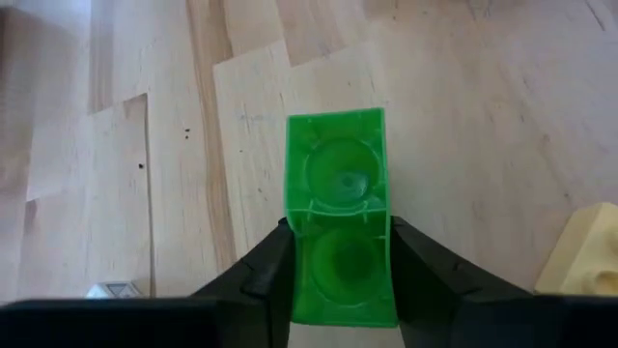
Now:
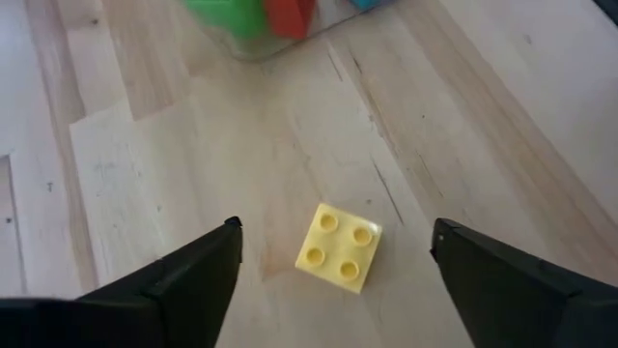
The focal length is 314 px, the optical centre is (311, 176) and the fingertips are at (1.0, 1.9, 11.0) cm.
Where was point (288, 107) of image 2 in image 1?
[511, 62]
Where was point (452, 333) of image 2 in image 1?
out of view
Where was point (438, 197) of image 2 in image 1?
out of view
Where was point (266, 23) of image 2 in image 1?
out of view
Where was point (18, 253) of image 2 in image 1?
[148, 205]
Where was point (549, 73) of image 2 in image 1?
out of view
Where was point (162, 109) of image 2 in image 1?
[329, 55]
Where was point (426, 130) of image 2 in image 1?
out of view
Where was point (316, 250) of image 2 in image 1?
[606, 276]
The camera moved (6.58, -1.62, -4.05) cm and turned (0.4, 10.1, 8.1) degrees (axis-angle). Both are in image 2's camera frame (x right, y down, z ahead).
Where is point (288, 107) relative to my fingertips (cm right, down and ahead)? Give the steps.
In image 1: (511, 62)
Lens distortion: small
Without the rotation = (511, 62) rotated by (-0.4, -10.1, -8.1) degrees = (424, 53)
Shift in x = 424 - 288 = 136 px
Pixels from centre = 424 - 311 = 113 px
Depth = (focal length * move right - pixels from centre * move ahead) / shift = (314 * 6.58 - 113 * (-4.05)) / 136 = (2066.12 - (-457.65)) / 136 = 2523.77 / 136 = 18.6 cm
Right of the camera = (x - centre x) * depth / focal length = (288 - 311) * 18.6 / 314 = -1.4 cm
Down from the camera = (y - centre y) * depth / focal length = (107 - 176) * 18.6 / 314 = -4.1 cm
From the fingertips = (right, down, depth) - fingertips = (-1.4, -4.1, 18.6) - (1.0, 1.9, 11.0) = (-2.4, -6.0, 7.6) cm
Is that point where the fingertips would close? no
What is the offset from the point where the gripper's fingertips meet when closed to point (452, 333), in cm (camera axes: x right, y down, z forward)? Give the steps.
In image 1: out of view, so can't triangulate
Depth ≈ 14.1 cm
Right of the camera = (x - centre x) * depth / focal length = (452 - 311) * 14.1 / 314 = 6.3 cm
Down from the camera = (y - centre y) * depth / focal length = (333 - 176) * 14.1 / 314 = 7.0 cm
From the fingertips = (right, down, depth) - fingertips = (6.3, 7.0, 14.1) - (1.0, 1.9, 11.0) = (5.3, 5.1, 3.1) cm
Is that point where the fingertips would close? no
